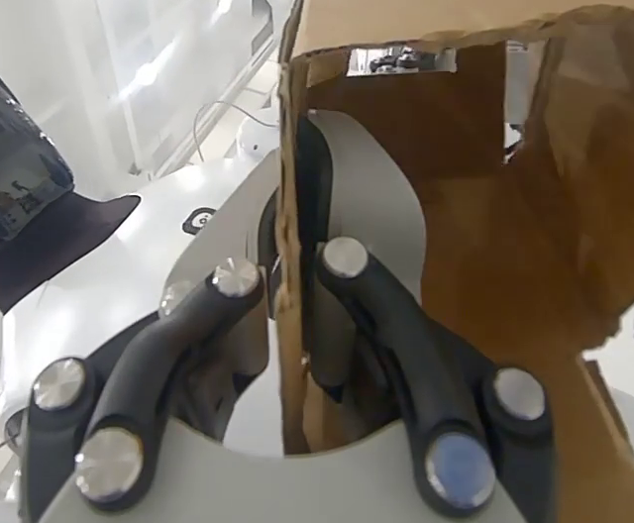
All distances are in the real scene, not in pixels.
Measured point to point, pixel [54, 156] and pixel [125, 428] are 0.416 meters apart.
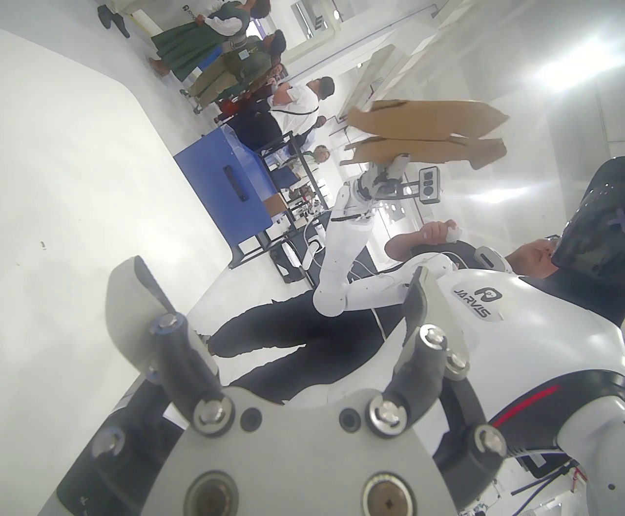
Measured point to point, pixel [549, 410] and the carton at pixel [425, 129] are 0.370 meters apart.
